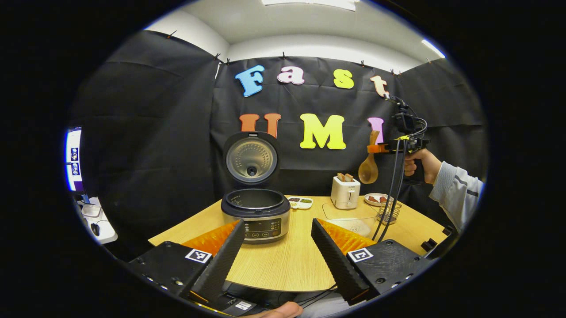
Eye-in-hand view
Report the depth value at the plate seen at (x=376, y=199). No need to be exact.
approx. 687 mm
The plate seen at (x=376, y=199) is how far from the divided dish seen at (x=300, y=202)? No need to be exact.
approx. 465 mm
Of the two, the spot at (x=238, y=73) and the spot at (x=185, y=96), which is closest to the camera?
the spot at (x=185, y=96)
